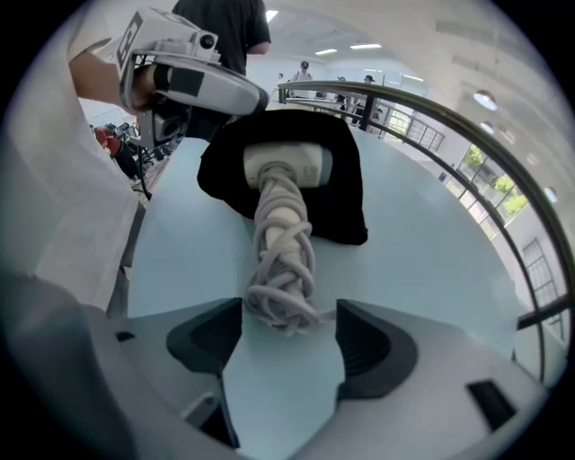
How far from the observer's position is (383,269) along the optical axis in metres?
0.153

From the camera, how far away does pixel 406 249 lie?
17.0cm

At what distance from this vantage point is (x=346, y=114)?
0.776 m

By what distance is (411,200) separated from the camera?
0.798 ft

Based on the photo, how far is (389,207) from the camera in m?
0.223

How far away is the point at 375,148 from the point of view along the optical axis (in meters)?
0.409

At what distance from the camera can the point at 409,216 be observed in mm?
212

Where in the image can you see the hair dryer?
(285,167)

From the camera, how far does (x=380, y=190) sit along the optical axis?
9.97 inches
